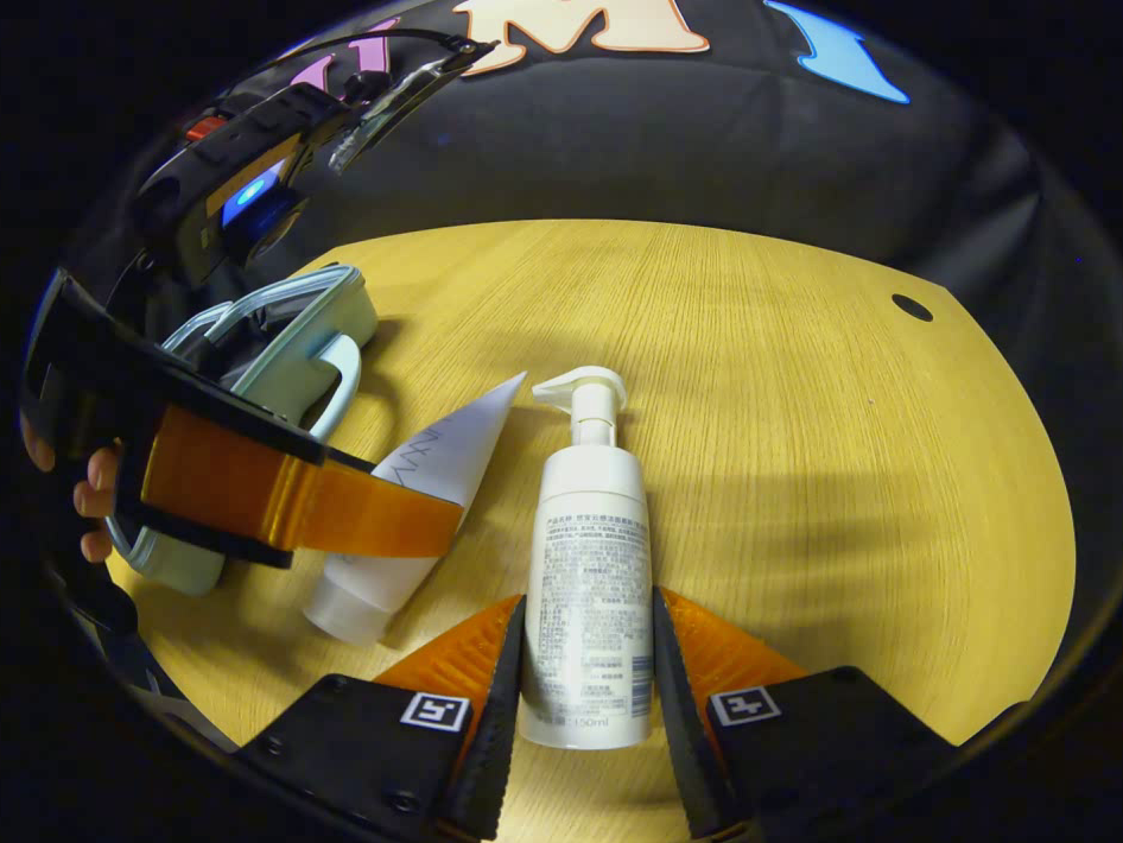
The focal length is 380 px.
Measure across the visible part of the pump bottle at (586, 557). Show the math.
Physical size ≈ 4.2 cm
Edges: (530, 555), (651, 561)
Size in the image = √((651 - 530)² + (561 - 555)²) = 121 px
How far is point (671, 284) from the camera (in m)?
0.313
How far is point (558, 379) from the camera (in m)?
0.184
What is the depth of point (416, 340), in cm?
26.9
